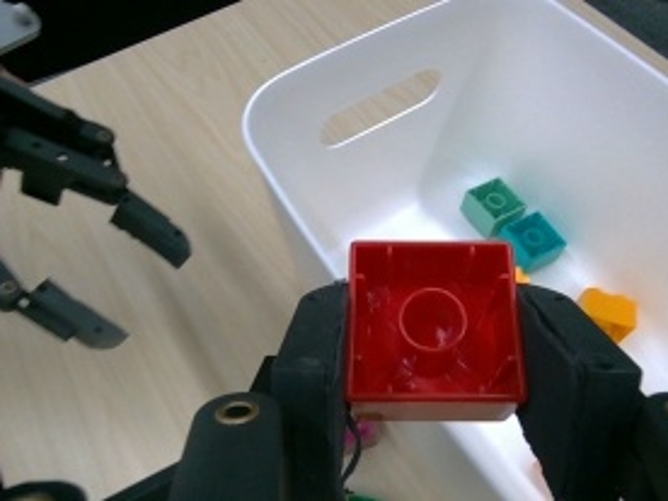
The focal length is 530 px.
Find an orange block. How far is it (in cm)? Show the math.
Location: (608, 313)
Edges: (589, 286), (634, 330)
Size in pixels = sqrt((634 - 589)**2 + (330 - 286)**2) = 63 px
Actual size ~ 3.6 cm
Distance = focal length * actual size / size in pixels = 530 * 3.6 / 63 = 30.3 cm
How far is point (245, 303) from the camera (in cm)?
35.8
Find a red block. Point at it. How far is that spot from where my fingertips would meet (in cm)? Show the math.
Where the fingertips would meet: at (425, 320), depth ~ 11.2 cm
Red block: at (436, 327), depth ~ 9.5 cm
Forward = object depth - fingertip depth = 9.5 - 11.2 = -1.7 cm
Right of the fingertips ~ 0.1 cm
Down from the fingertips ~ 0.0 cm
Total distance = sqrt(forward**2 + right**2 + down**2) = sqrt((-1.7)**2 + 0.1**2 + 0.0**2) = 1.7 cm
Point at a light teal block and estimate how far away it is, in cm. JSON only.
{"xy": [494, 204], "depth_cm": 36.7}
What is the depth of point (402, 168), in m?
0.36
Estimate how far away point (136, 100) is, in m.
0.45
